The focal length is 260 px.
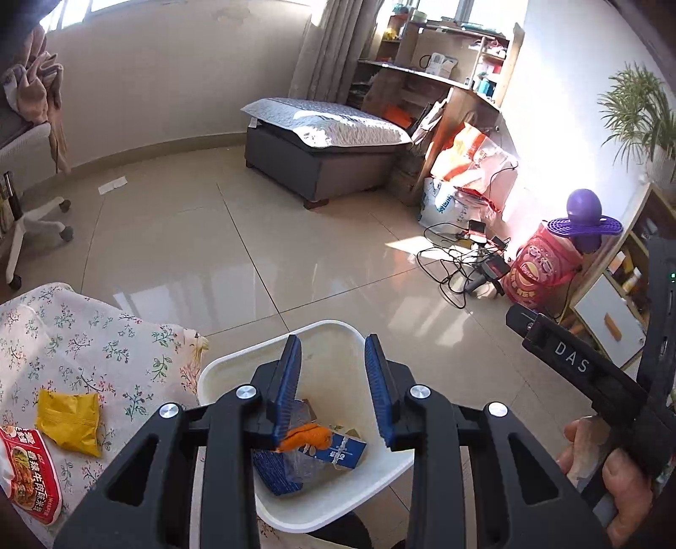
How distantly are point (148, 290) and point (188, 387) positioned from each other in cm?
49.2

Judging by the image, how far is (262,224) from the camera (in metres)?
0.908

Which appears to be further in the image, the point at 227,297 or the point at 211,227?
the point at 211,227

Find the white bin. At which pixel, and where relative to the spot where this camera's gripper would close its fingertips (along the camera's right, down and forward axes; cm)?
(237, 363), offset (-11.5, 6.6, 15.6)

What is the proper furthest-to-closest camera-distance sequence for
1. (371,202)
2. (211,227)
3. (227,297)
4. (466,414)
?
(371,202) > (211,227) > (227,297) > (466,414)

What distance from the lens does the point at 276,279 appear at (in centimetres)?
74.1

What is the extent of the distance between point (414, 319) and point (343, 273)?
0.860 ft

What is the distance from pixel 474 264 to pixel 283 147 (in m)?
0.946

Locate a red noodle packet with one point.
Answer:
(32,473)

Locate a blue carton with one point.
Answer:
(338, 454)

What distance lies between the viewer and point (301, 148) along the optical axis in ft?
2.967

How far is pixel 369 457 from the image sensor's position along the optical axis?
1.217ft

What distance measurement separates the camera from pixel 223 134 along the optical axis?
4.514ft

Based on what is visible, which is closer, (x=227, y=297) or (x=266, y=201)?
(x=227, y=297)

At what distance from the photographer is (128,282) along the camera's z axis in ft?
1.964

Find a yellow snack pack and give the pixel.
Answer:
(70, 416)

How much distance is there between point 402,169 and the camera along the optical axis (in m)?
1.225

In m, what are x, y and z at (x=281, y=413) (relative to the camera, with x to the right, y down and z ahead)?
(-0.016, 0.041, 0.072)

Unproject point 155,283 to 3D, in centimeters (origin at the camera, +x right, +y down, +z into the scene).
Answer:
(-51.1, 1.1, 62.7)

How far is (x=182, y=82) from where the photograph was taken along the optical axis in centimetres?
98.3

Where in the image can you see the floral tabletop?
(85,338)

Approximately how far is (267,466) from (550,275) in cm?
108.7

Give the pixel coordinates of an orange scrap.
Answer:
(306, 437)
